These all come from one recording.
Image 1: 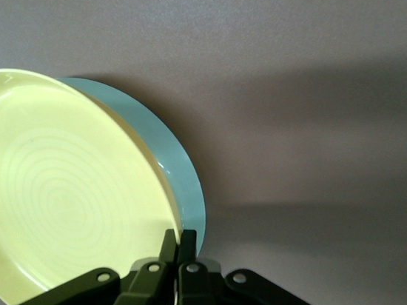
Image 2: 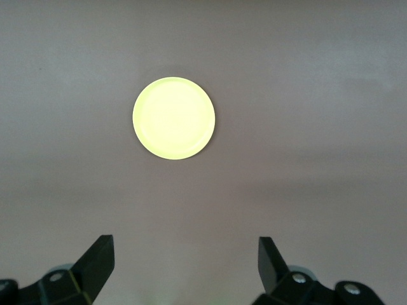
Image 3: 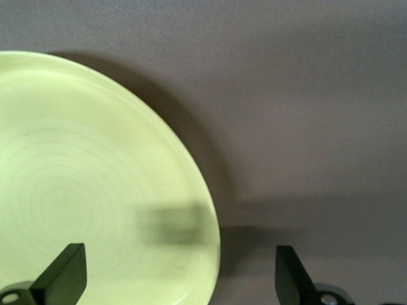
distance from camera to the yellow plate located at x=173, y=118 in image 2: 57cm
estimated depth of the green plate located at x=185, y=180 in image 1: 18cm
